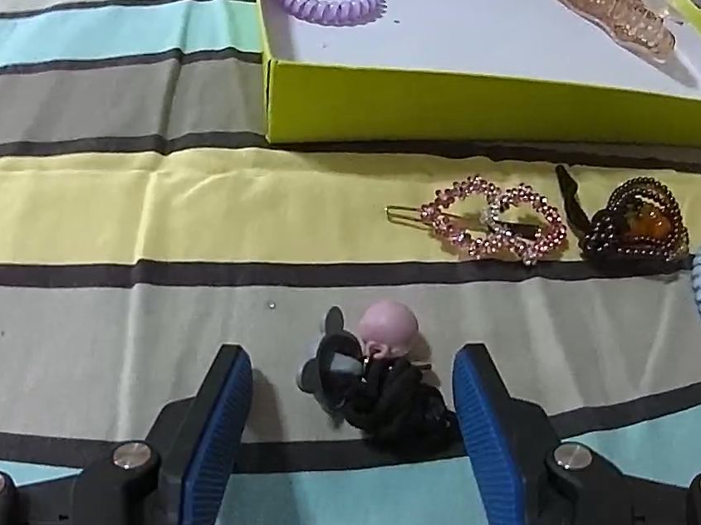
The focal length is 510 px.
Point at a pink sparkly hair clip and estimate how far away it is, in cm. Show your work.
Pixel: (502, 236)
Edge pixels: (470, 258), (485, 178)
Size in the image = √((485 - 470)² + (258 - 178)²) = 81 px
Physical size ≈ 2.6 cm
Depth = focal length × physical size / size in the image = 510 × 2.6 / 81 = 16.4 cm
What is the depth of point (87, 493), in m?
0.065
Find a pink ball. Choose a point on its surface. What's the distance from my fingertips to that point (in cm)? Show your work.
Where the fingertips would meet: pixel (348, 358), depth ≈ 13.1 cm
Pink ball: pixel (387, 327), depth ≈ 12.5 cm
Forward = object depth - fingertip depth = 12.5 - 13.1 = -0.6 cm
Right of the fingertips ≈ 1.0 cm
Down from the fingertips ≈ -0.9 cm
Distance = √(forward² + right² + down²) = √((-0.6)² + 1.0² + (-0.9)²) = 1.5 cm
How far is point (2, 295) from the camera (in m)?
0.124
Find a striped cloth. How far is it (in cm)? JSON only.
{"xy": [68, 211], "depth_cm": 14.5}
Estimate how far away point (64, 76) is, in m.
0.181
